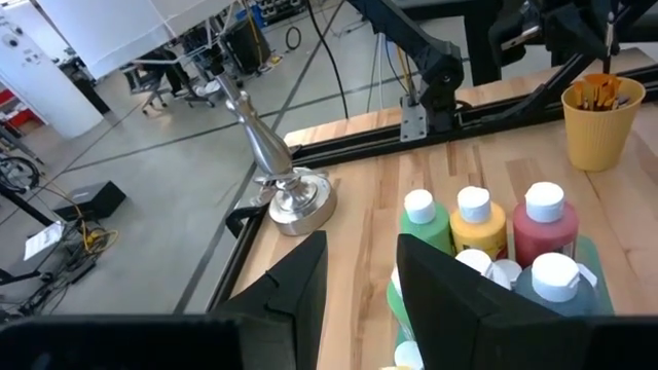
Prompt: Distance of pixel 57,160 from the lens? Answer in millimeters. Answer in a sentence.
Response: The distance from the camera to pixel 57,160 is 4728 millimeters.

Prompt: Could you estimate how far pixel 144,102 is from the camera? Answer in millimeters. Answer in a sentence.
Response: From where the picture was taken, pixel 144,102 is about 5280 millimeters away.

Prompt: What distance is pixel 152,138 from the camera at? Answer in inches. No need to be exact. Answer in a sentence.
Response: The range from the camera to pixel 152,138 is 158 inches.

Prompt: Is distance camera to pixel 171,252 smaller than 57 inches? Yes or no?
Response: No

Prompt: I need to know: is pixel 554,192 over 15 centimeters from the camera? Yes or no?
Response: Yes

